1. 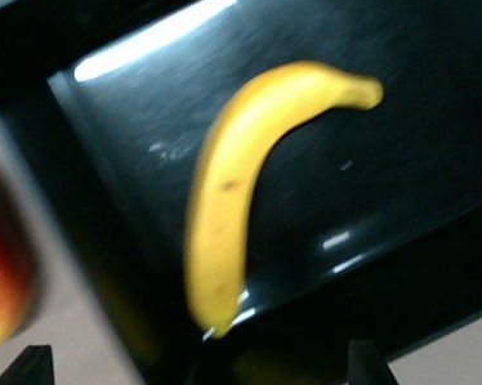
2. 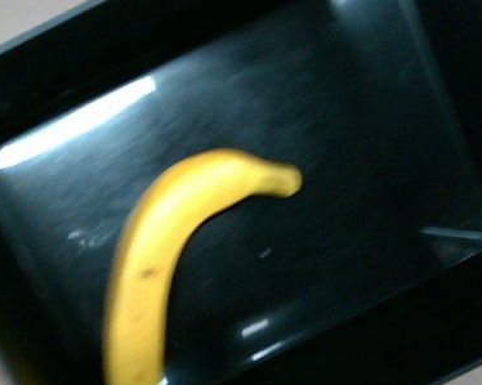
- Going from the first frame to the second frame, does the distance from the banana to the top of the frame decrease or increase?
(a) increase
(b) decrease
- (a)
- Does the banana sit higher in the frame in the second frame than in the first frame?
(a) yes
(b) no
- (b)
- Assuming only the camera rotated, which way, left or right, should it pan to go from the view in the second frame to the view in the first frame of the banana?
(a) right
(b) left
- (b)
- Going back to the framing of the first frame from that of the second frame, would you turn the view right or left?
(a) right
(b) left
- (b)
